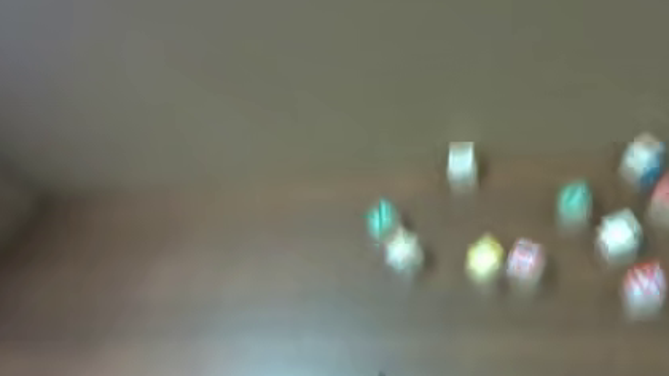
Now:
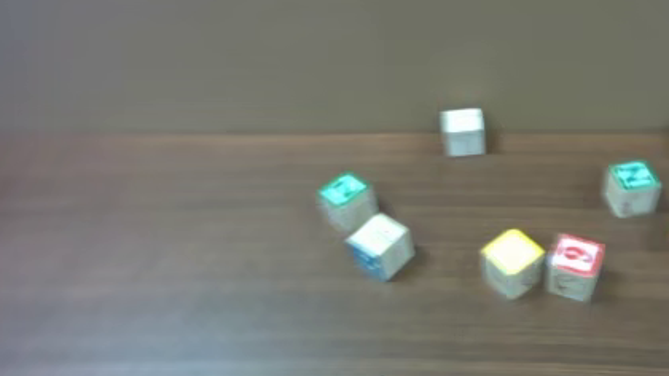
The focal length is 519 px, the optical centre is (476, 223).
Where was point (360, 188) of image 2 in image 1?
[391, 210]
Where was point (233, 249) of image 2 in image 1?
[312, 259]
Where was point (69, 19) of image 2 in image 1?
[195, 112]
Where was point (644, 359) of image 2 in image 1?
[565, 325]
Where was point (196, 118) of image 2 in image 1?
[280, 164]
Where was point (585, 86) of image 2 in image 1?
[543, 126]
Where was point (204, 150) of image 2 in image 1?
[287, 186]
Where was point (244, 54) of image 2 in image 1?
[306, 124]
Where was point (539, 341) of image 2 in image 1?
[500, 315]
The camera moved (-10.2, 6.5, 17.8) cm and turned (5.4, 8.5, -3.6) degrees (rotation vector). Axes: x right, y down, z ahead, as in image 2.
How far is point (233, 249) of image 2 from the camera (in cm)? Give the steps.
In image 1: (312, 259)
Lens distortion: small
Corrected for the turn = (312, 259) rotated by (-5.4, -8.5, 3.6) degrees = (216, 299)
Parallax in y = 299 - 249 = 50 px
Pixels from centre = 299 - 223 = 76 px
Depth = (focal length * move down - pixels from centre * move ahead) / parallax = (519 * 6.5 - 76 * 17.8) / 50 = (3373.5 - 1352.8) / 50 = 2020.7 / 50 = 40.4 cm
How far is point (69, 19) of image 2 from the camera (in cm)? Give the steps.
In image 1: (195, 112)
Lens distortion: small
Corrected for the turn = (195, 112) rotated by (-5.4, -8.5, 3.6) degrees = (99, 133)
Parallax in y = 133 - 19 = 114 px
Pixels from centre = 133 - 223 = -90 px
Depth = (focal length * move down - pixels from centre * move ahead) / parallax = (519 * 6.5 - (-90) * 17.8) / 114 = (3373.5 - (-1602)) / 114 = 4975.5 / 114 = 43.6 cm
